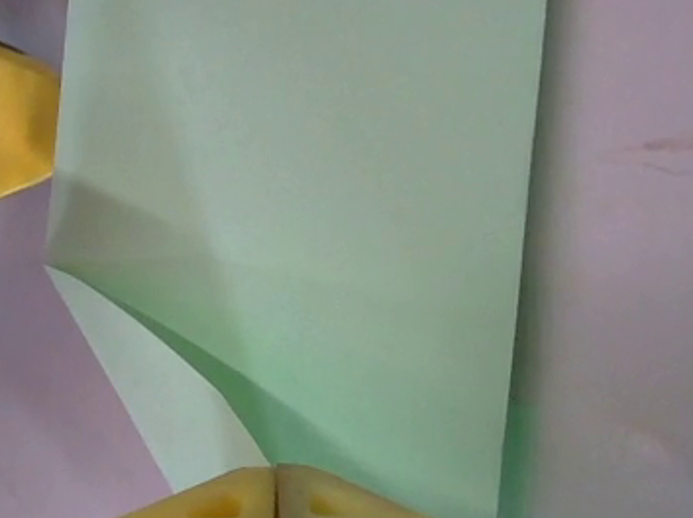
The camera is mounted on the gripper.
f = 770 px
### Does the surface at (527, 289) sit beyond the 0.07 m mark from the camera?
Yes

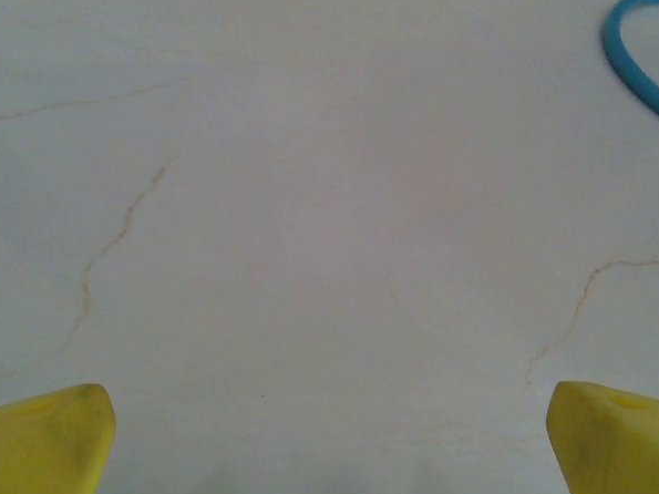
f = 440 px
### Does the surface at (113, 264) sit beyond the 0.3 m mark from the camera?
No

